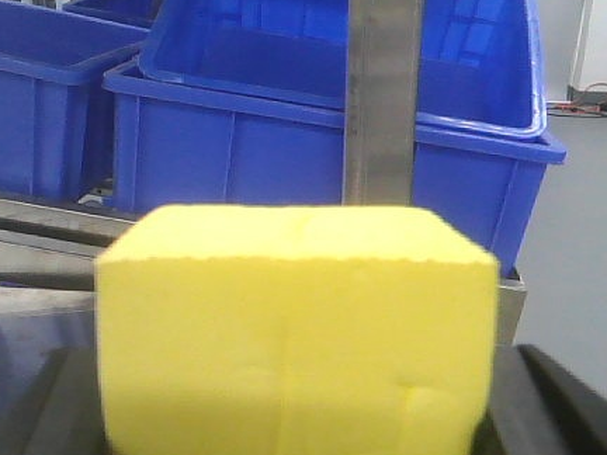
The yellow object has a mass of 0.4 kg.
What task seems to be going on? Picking or handling an item near bins
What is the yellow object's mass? 0.4 kg
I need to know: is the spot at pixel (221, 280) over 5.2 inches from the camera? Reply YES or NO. NO
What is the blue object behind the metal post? It looks like a blue plastic bin.
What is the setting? An indoor workspace with storage bins
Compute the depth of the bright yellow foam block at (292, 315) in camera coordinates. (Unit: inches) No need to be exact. approximately 3 inches
